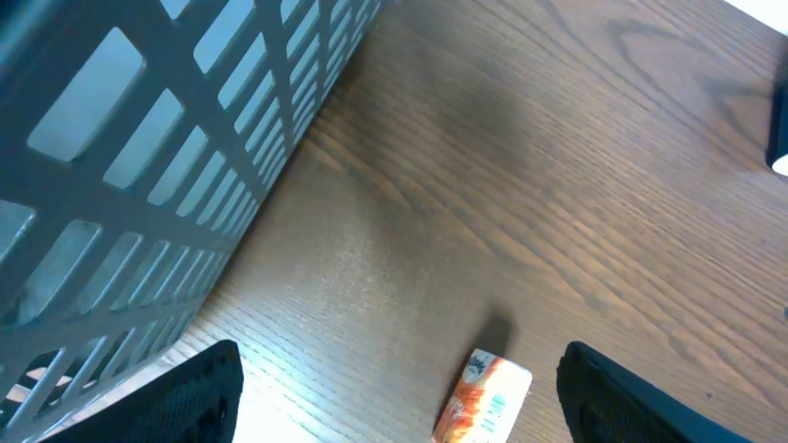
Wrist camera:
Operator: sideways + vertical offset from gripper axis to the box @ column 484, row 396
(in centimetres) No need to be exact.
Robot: Move 6 cm to the right and 14 cm down.
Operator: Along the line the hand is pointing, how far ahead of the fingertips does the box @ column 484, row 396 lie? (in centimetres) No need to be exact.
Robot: Looks like 11 cm.
